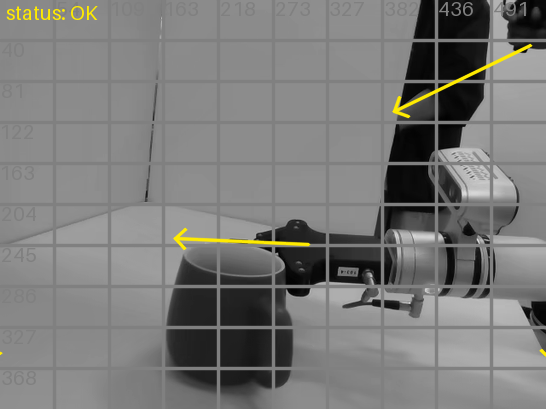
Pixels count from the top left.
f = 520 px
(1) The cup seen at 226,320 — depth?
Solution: 37.2 cm.
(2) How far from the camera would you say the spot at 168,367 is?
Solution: 40.1 cm.
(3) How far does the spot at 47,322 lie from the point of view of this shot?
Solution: 44.6 cm.
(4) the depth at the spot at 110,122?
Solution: 74.5 cm.
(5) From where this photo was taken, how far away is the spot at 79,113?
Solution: 67.5 cm.
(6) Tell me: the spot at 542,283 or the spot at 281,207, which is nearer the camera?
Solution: The spot at 542,283.
